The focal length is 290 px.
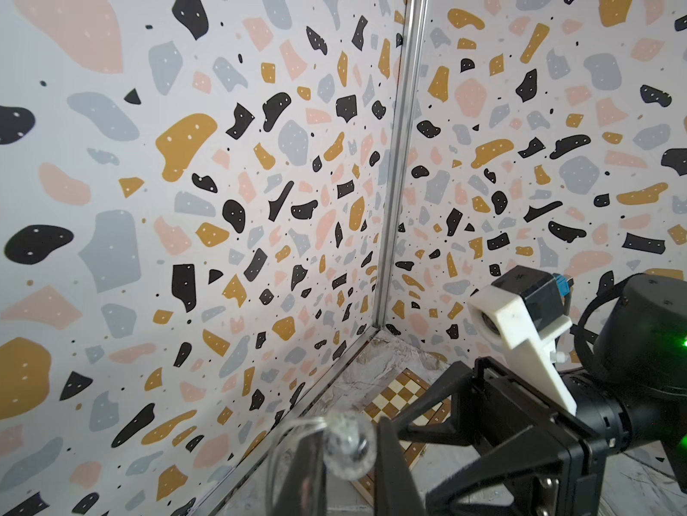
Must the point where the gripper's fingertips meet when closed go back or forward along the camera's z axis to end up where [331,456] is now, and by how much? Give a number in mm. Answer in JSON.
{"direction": "back", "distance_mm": 21}

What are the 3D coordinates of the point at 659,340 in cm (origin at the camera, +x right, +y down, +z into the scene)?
(18.8, 4.6, 16.4)

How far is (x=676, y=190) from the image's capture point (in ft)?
1.364

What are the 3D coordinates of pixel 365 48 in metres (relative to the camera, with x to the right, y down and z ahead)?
(0.038, -0.330, 0.502)

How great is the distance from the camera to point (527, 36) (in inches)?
18.22

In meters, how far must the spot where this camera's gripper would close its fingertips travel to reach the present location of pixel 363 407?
0.522

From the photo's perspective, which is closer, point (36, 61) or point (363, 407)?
point (36, 61)

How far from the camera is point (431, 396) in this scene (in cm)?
21.1

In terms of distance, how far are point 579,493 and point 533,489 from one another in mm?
25

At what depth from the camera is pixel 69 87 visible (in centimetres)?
22.6

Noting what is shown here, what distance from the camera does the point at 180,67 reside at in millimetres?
285

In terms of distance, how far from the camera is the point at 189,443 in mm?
410

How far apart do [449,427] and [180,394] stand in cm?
33.5

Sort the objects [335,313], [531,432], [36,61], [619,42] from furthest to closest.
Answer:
[335,313] → [619,42] → [36,61] → [531,432]

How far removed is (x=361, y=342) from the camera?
0.750 metres

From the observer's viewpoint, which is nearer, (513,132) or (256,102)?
(256,102)

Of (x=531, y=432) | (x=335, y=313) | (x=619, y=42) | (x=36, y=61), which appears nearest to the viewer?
(x=531, y=432)

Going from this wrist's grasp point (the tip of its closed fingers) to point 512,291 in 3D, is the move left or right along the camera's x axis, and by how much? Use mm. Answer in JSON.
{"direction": "right", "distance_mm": 94}

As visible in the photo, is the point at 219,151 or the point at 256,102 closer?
the point at 219,151

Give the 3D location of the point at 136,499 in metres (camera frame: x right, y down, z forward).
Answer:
(-0.260, 0.284, 0.361)

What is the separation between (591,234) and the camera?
19.28 inches

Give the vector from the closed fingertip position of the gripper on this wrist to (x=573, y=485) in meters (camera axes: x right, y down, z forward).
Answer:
(0.115, 0.056, 0.047)

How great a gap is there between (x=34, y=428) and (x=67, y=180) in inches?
8.05

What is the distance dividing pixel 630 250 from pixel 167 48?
68.6cm

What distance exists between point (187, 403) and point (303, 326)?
23.5 centimetres

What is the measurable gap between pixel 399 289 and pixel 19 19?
69.4 centimetres

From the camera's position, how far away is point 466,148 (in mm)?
560
